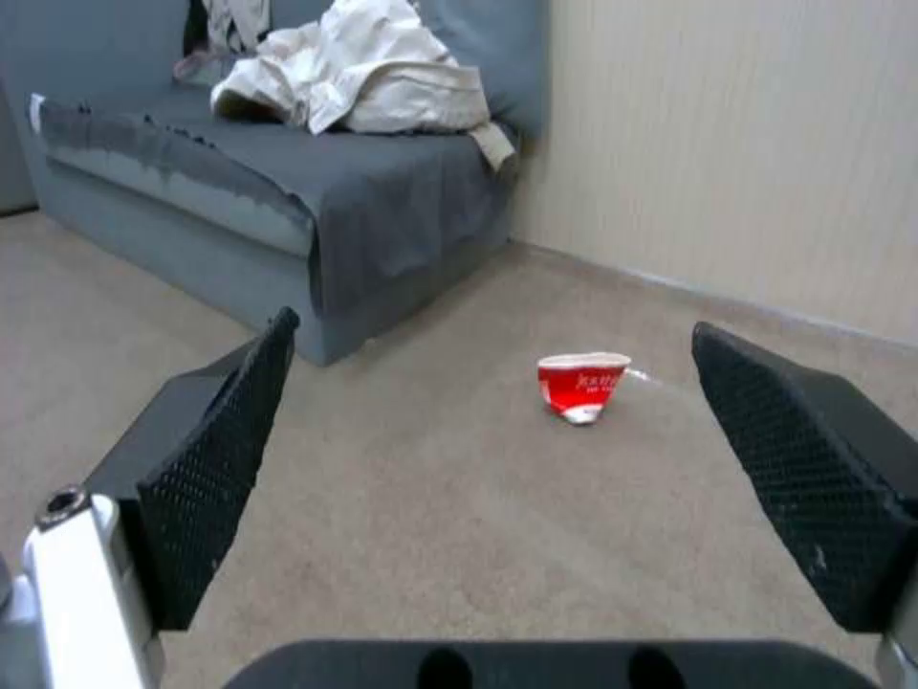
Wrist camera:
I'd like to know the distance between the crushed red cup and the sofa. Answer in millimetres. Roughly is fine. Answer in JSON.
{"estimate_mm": 542}
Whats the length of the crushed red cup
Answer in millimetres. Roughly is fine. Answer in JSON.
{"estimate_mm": 127}
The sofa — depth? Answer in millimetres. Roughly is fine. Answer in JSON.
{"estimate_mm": 765}
